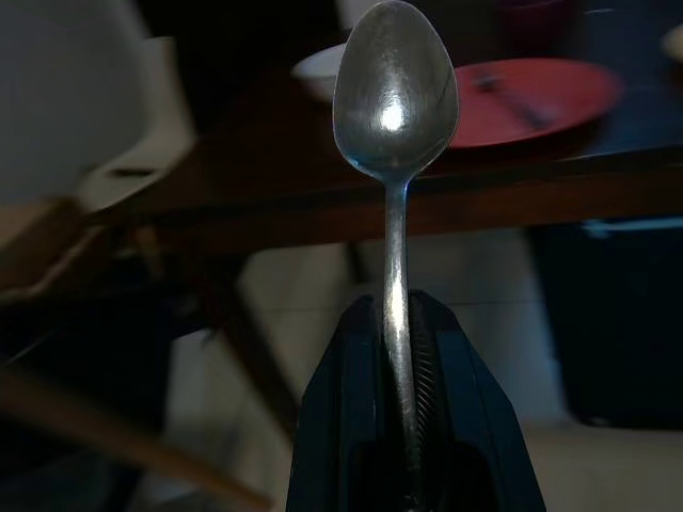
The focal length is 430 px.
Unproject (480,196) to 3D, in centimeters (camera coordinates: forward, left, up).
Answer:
(34.4, -11.0, 4.3)

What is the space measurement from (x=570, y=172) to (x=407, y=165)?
9.62 inches

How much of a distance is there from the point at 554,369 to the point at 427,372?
92.5 cm

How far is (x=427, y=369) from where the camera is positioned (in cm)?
7.8

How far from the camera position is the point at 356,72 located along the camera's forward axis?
0.12 m

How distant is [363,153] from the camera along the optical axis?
128 mm

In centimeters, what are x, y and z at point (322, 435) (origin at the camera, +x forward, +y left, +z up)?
(6.6, 0.3, -2.8)

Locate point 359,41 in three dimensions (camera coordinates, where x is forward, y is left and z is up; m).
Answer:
(0.127, -0.005, 0.062)

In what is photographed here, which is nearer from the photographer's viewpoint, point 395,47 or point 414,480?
point 414,480

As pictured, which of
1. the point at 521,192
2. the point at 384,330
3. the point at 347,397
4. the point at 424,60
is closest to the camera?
the point at 347,397

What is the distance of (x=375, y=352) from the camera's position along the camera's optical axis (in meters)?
0.08

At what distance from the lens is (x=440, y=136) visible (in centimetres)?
12.5

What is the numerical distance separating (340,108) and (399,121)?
20mm

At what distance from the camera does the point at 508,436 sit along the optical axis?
6.6 centimetres

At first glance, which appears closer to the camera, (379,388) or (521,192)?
(379,388)

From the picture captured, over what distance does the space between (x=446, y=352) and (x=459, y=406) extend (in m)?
0.01

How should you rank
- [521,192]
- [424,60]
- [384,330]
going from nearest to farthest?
1. [384,330]
2. [424,60]
3. [521,192]

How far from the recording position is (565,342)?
0.91 metres

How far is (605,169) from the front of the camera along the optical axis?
31.2cm

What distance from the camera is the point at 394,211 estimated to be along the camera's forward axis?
0.12 metres

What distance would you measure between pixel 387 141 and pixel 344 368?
73 mm

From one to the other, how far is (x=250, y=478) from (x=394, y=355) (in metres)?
0.91

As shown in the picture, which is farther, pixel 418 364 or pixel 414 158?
pixel 414 158
